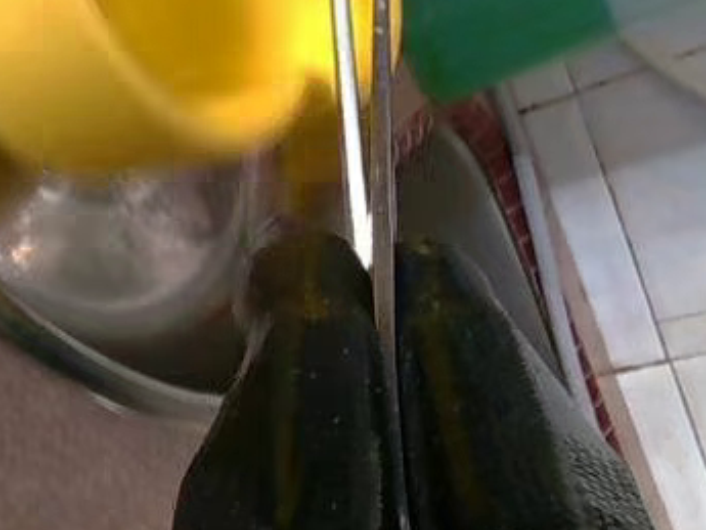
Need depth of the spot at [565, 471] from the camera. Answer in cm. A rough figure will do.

6 cm

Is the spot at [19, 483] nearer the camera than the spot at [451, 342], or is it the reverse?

The spot at [451, 342]

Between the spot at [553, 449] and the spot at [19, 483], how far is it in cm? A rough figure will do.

9 cm

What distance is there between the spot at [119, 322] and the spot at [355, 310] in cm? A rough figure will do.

9 cm

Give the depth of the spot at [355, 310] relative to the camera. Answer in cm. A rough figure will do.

8 cm

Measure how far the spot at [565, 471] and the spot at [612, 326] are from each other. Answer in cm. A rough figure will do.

51 cm

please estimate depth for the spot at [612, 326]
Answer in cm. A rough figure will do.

55 cm

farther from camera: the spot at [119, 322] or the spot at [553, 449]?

The spot at [119, 322]

